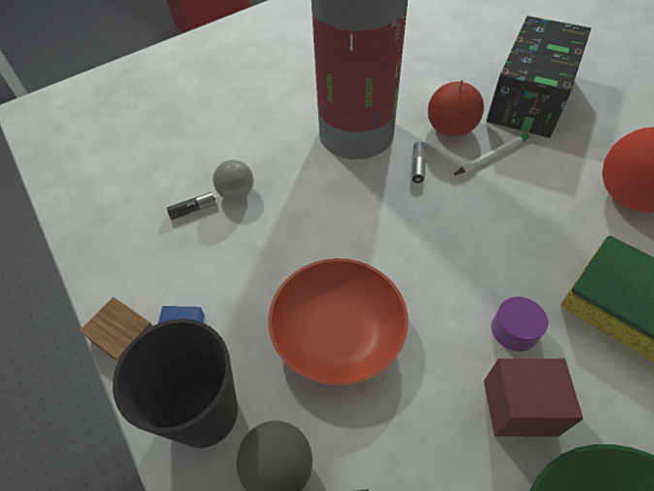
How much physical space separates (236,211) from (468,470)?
0.321 metres

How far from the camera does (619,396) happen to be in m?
0.388

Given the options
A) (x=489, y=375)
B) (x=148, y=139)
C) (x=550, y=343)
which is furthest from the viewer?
(x=148, y=139)

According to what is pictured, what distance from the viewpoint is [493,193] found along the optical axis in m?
0.513

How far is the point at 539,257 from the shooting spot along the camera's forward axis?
46.5cm

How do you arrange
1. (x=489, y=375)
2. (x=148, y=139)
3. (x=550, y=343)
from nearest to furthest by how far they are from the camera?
(x=489, y=375), (x=550, y=343), (x=148, y=139)

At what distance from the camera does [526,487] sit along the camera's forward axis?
13.90 inches

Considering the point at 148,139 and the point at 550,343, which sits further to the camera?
the point at 148,139

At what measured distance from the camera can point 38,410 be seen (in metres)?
1.115

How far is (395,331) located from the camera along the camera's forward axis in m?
0.408

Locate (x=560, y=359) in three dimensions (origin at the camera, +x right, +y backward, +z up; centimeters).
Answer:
(16.8, -35.7, -8.3)

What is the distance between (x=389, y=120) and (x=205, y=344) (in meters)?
0.310

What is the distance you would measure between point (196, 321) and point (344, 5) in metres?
0.284

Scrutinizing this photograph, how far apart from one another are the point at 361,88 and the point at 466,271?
20.2cm

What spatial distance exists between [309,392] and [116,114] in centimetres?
44.0

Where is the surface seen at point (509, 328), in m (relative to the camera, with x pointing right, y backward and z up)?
(0.147, -0.398, -0.067)

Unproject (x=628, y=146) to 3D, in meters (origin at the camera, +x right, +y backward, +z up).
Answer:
(0.278, -0.458, 0.091)

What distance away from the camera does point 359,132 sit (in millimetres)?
516

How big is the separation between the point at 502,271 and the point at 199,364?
11.18 inches

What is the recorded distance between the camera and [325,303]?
1.442 feet

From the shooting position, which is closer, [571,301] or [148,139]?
[571,301]

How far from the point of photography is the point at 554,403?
339 mm
